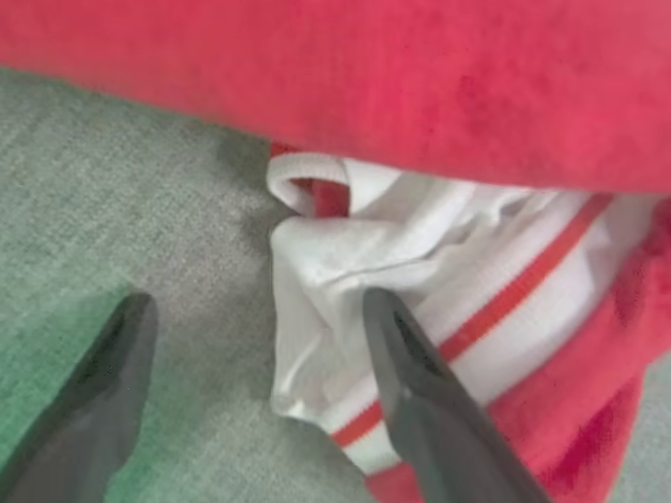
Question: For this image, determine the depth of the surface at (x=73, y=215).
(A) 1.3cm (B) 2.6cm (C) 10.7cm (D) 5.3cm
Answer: (C) 10.7cm

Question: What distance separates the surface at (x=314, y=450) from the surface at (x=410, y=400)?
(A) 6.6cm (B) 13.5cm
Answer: (A) 6.6cm

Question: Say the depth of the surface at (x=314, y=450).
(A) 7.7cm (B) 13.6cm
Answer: (B) 13.6cm

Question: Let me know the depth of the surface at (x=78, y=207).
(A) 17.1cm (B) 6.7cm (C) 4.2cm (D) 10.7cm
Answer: (D) 10.7cm

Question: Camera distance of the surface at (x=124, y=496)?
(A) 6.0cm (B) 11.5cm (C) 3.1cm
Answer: (B) 11.5cm

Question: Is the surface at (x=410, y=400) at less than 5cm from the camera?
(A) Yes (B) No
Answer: (B) No

